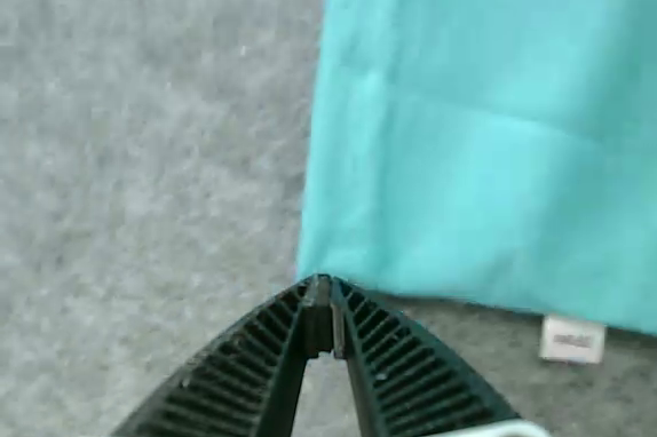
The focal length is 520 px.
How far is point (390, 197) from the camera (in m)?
0.12
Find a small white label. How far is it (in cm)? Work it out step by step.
Pixel: (572, 339)
Edges: (541, 336), (603, 344)
Size in the image = √((603 - 541)² + (344 - 336)²) = 63 px
True size ≈ 1.5 cm
Distance from the camera = focal length × true size / size in the image = 520 × 1.5 / 63 = 12.4 cm
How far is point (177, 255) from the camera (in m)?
0.14
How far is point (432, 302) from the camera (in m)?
0.14
